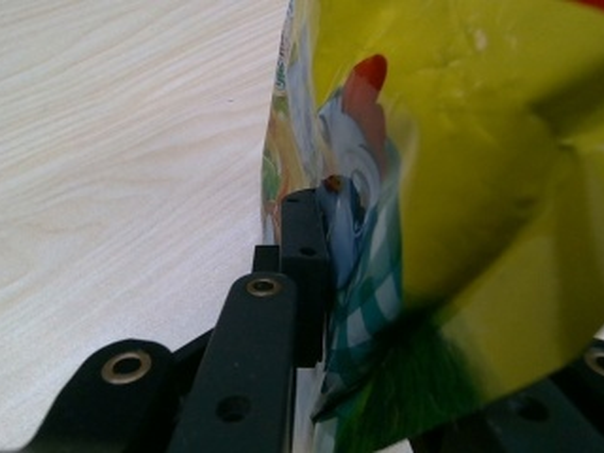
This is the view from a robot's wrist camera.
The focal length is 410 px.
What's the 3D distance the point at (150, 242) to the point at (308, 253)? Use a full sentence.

The Euclidean distance from the point at (150, 242) to the point at (308, 253) measures 0.104 metres.

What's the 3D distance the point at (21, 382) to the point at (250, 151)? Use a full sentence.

The Euclidean distance from the point at (21, 382) to the point at (250, 151) measures 0.132 metres.

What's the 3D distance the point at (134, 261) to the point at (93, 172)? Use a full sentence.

The Euclidean distance from the point at (134, 261) to the point at (93, 172) measures 0.054 metres.

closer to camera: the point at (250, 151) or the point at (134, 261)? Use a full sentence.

Between the point at (250, 151) and the point at (134, 261), the one that comes first in depth is the point at (134, 261).

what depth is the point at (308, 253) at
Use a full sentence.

In this image, the depth of the point at (308, 253) is roughly 0.091 metres.

